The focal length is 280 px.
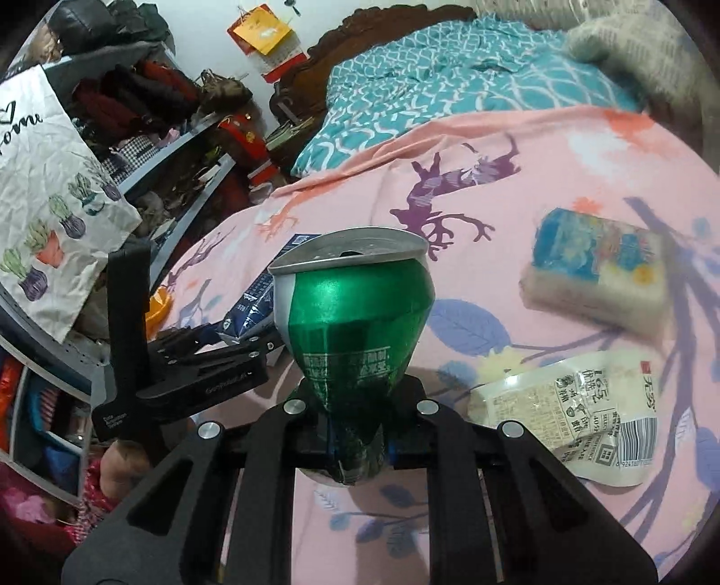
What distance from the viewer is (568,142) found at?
0.837 ft

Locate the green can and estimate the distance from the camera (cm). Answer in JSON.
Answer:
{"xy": [356, 324], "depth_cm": 7.0}

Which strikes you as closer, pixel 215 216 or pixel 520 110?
pixel 520 110

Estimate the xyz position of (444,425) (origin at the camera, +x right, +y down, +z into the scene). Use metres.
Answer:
(0.024, 0.039, 0.071)

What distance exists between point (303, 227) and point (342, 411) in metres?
0.349

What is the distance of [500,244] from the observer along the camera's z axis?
205mm

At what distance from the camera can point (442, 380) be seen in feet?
0.520

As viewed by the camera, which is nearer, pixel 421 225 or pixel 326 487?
pixel 326 487

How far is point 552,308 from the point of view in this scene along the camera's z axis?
0.491 ft

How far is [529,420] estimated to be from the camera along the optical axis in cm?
11.7

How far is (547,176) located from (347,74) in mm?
1829

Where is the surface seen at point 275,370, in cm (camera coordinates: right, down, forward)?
(-7.3, 7.0, 22.7)

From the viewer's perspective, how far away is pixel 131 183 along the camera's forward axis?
90.3 cm

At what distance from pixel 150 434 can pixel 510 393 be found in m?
0.211

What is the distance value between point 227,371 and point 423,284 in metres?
0.119

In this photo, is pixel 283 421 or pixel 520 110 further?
pixel 520 110

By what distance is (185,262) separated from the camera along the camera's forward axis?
62.1 cm

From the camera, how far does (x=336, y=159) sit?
0.550 m
